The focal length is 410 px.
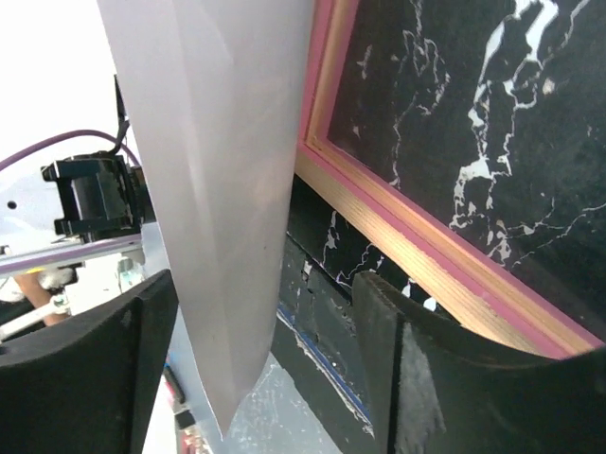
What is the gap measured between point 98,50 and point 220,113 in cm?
61.1

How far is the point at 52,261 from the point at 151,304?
666 millimetres

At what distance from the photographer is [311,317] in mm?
304

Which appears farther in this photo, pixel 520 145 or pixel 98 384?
pixel 520 145

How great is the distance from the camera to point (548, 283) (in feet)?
0.51

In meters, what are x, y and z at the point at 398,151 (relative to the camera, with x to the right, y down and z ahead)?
(0.046, -0.037, 0.203)

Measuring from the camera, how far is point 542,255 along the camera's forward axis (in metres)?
0.16

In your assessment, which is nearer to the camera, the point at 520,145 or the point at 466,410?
the point at 466,410

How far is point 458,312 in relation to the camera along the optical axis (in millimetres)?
169

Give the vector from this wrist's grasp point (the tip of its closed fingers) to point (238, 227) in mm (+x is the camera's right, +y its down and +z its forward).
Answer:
(-7, -19, -15)

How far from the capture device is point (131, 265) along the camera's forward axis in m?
0.82

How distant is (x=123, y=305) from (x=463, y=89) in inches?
5.89

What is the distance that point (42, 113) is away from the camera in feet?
1.97

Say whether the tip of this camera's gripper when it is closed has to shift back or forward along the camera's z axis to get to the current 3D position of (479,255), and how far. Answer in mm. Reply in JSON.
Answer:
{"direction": "forward", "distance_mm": 30}

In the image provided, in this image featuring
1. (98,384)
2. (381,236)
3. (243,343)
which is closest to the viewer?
(98,384)

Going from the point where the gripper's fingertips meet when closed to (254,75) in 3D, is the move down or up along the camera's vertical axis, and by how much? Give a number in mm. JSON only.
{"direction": "up", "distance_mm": 60}

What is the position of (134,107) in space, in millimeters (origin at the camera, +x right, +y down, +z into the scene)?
(-40, -28, 95)

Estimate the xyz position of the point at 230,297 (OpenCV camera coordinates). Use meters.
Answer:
(-0.026, 0.025, 0.146)

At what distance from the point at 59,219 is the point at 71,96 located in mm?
362

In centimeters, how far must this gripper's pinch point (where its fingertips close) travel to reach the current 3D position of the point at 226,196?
3.9

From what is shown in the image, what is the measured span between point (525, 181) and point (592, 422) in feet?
0.42

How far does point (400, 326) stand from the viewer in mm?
98

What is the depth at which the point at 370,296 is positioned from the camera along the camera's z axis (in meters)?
0.13

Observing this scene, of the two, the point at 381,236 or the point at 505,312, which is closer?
the point at 505,312

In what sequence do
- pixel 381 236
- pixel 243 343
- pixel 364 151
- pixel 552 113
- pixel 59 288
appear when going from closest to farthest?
pixel 552 113 → pixel 243 343 → pixel 381 236 → pixel 364 151 → pixel 59 288

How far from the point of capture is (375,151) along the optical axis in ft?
0.71
